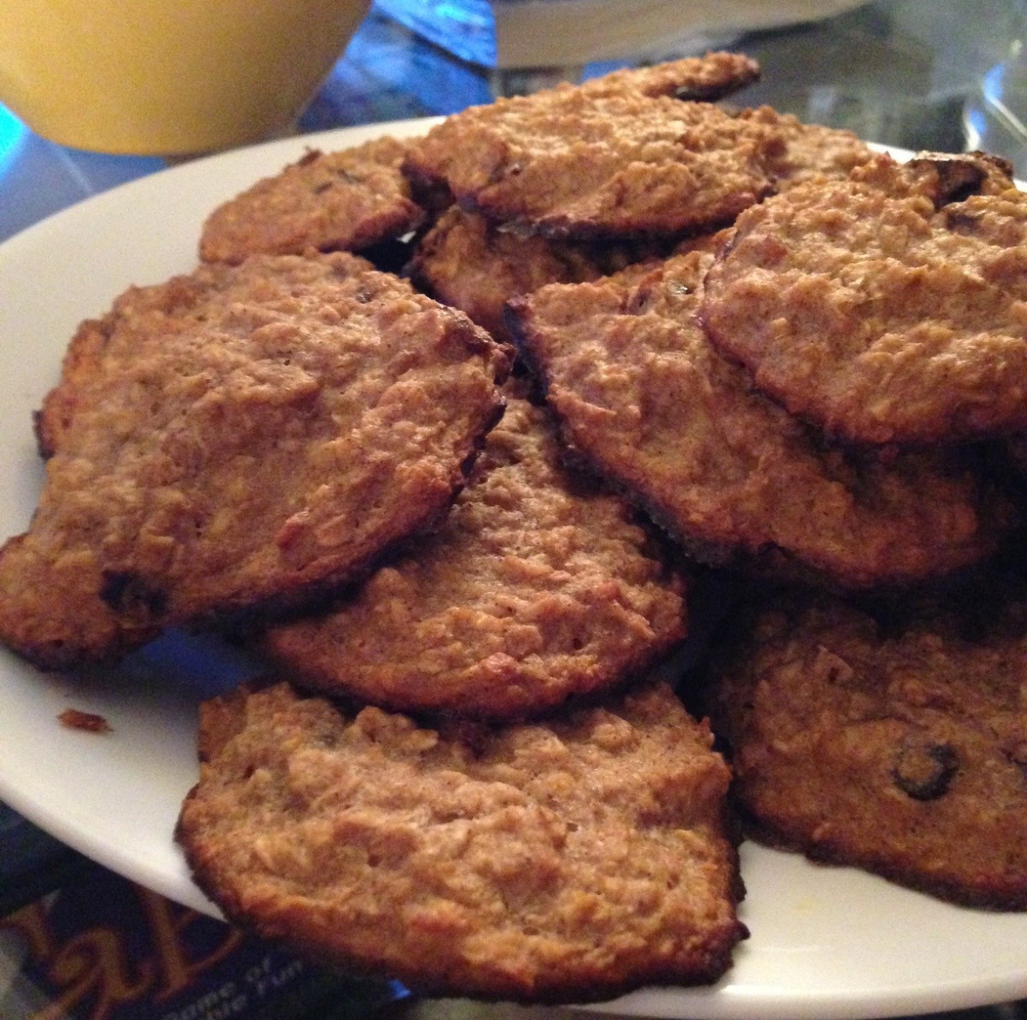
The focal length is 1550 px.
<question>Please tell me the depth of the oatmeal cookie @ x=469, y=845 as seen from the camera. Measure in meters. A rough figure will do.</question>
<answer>~0.21 meters</answer>
